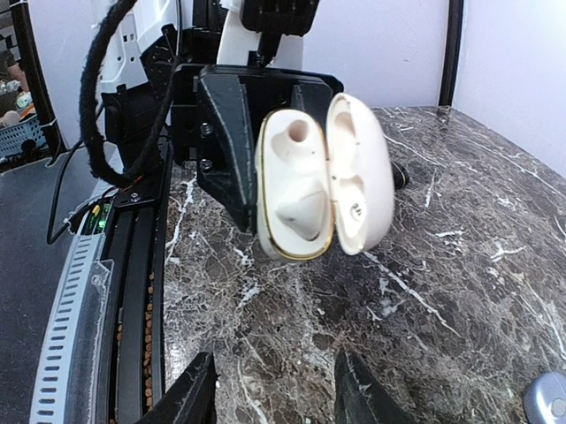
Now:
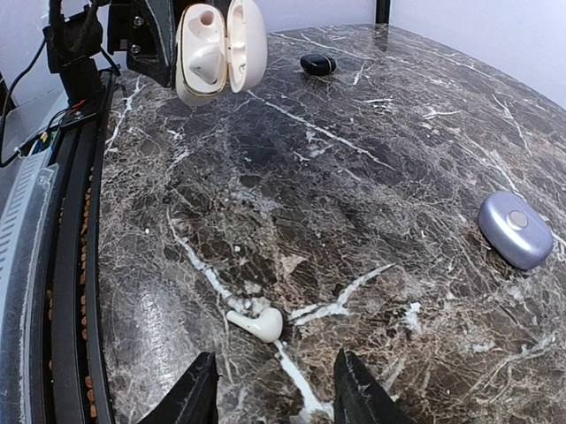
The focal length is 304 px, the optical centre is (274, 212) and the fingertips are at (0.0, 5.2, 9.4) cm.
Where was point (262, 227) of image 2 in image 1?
[332, 400]
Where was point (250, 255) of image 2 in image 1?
out of view
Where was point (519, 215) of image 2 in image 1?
[561, 402]
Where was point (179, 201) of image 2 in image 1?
[251, 355]
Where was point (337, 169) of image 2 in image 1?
[407, 334]
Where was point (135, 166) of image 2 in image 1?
[201, 293]
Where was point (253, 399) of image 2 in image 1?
out of view
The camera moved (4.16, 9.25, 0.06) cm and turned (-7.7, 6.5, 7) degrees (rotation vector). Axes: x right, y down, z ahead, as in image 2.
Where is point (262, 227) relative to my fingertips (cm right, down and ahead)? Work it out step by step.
In image 1: (332, 400)
Lens distortion: too large to triangulate
Depth by eye: about 20.4 cm
Right of the camera = (x - centre x) * depth / focal length = (262 - 274) * 20.4 / 304 = -0.8 cm
Down from the camera = (y - centre y) * depth / focal length = (227 - 212) * 20.4 / 304 = 1.0 cm
Offset = (right, down, depth) - fingertips = (-0.8, 1.0, 20.4) - (0.0, 5.2, 9.4) = (-0.8, -4.2, 11.0) cm
If I closed now, would that point be between the fingertips? no
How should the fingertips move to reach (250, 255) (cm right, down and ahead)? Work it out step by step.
In image 1: out of view, so can't triangulate
Depth by eye: about 18.8 cm
Right of the camera = (x - centre x) * depth / focal length = (250 - 274) * 18.8 / 304 = -1.5 cm
Down from the camera = (y - centre y) * depth / focal length = (255 - 212) * 18.8 / 304 = 2.7 cm
Offset = (right, down, depth) - fingertips = (-1.5, 2.7, 18.8) - (0.0, 5.2, 9.4) = (-1.5, -2.5, 9.4) cm
If I closed now, would that point be between the fingertips? no
